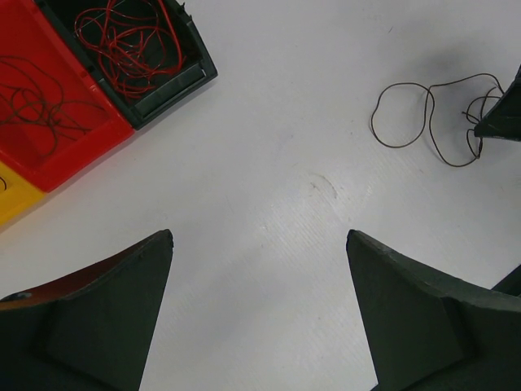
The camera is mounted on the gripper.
<question>For someone facing the lens head-on, which arm, left or right, would have to reach across their body to touch the red bin @ (x=77, y=147)?</question>
<answer>left</answer>
<question>Suppose a sheet of paper hides the photo's left half. Would most of the red bin @ (x=77, y=147) be hidden?</question>
<answer>yes</answer>
